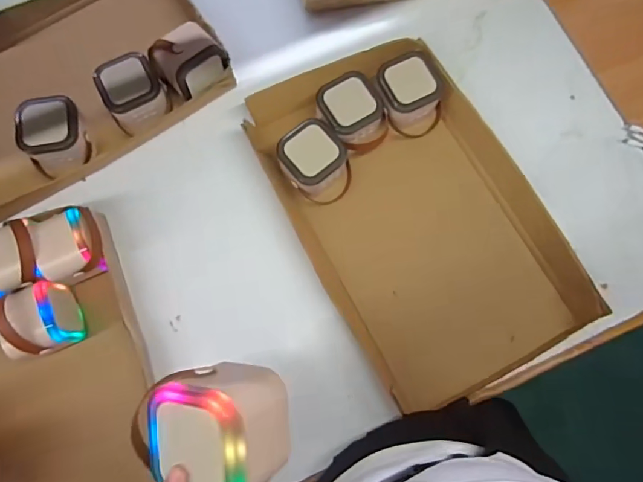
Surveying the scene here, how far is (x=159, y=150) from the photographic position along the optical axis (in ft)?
2.316

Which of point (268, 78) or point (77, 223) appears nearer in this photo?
point (77, 223)

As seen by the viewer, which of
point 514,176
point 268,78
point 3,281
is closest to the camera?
point 3,281

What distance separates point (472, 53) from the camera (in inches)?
29.63

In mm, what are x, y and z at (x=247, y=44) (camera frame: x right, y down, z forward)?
(-125, -333, 746)

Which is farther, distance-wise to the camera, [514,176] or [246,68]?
[246,68]

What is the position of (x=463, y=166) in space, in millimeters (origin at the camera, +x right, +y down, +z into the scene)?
(223, -117, 690)

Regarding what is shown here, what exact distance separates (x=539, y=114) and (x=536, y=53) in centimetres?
10.1

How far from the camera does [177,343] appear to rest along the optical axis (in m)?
0.647

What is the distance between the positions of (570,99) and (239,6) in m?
0.580

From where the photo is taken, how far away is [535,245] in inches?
25.71

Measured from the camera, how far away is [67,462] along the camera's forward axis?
0.678 metres

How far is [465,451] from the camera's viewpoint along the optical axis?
0.434m

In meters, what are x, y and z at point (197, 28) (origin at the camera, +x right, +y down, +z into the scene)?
(-0.186, -0.320, 0.664)

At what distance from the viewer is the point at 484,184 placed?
68.2 cm

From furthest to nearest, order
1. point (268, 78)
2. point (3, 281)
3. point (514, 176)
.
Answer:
point (268, 78) → point (514, 176) → point (3, 281)

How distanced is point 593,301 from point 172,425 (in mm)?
563

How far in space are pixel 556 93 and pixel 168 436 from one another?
757mm

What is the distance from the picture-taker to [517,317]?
64.5 cm

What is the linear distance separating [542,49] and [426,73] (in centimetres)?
23.4

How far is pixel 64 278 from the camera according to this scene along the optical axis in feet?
1.953

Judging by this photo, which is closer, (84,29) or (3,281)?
(3,281)
